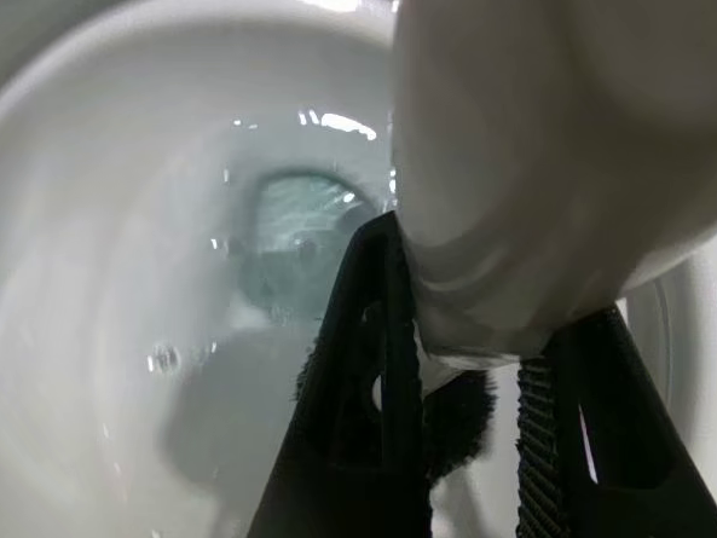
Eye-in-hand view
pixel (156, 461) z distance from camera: 15.2 in
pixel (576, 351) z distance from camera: 3.8 in
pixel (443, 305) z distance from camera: 4.2 in
